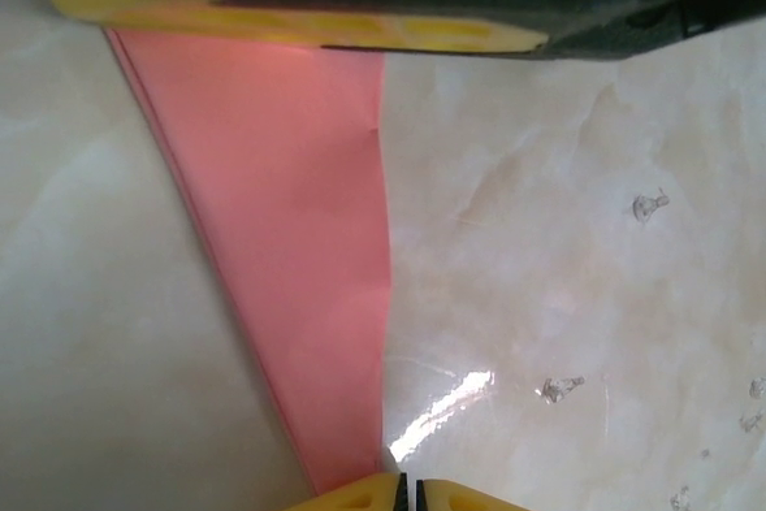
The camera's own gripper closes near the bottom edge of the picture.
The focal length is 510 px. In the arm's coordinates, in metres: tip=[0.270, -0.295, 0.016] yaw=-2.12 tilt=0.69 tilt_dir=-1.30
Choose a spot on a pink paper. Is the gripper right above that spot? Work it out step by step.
Pink paper: at (267, 129)
Going straight down, the gripper lands at: (403, 498)
Gap right in the image ≈ -0.027 m
Gap up in the image ≈ 0.065 m
Image right, in the arm's axes = (cos(yaw), sin(yaw)) = (cos(-2.12), sin(-2.12)) = (-0.522, -0.853)
Image up, in the arm's axes = (-sin(yaw), cos(yaw)) = (0.853, -0.522)
Move = gap right × image right + gap up × image up = -0.027 × (-0.522, -0.853) + 0.065 × (0.853, -0.522) = (0.070, -0.011) m
Goal = tip + move = (0.270, -0.295) + (0.070, -0.011) = (0.340, -0.306) m
Length of the move = √(0.070² + (-0.011)²) = 0.071 m
Lined up (within 0.02 m)? 0.071 ≥ 0.02, so no
